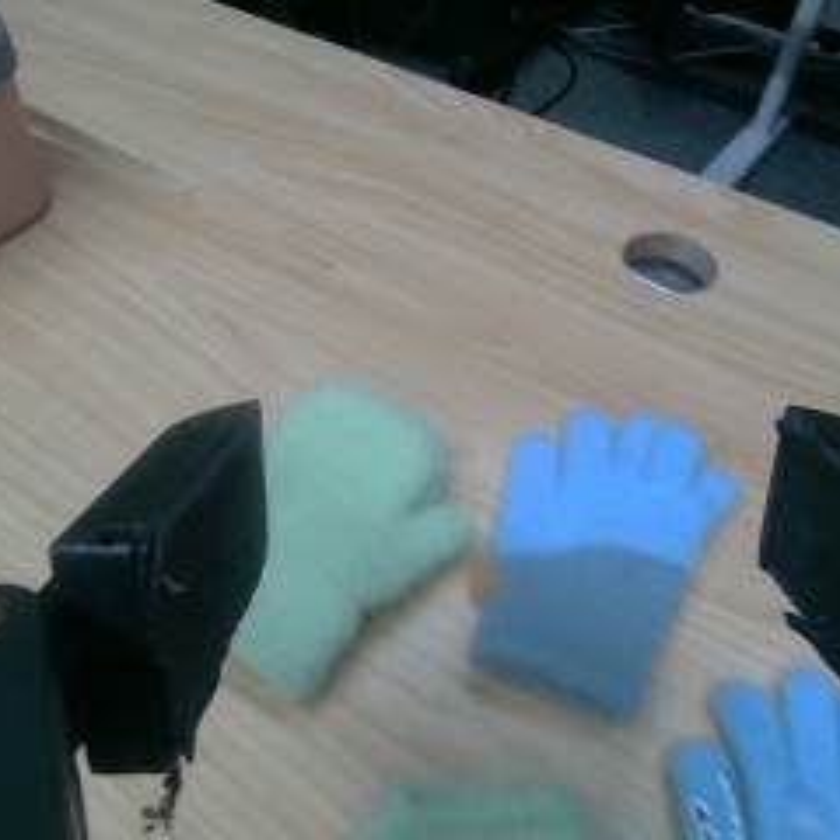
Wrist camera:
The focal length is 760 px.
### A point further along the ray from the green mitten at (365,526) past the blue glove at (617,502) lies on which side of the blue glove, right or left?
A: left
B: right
B

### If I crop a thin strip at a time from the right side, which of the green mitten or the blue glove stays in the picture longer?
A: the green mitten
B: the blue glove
A

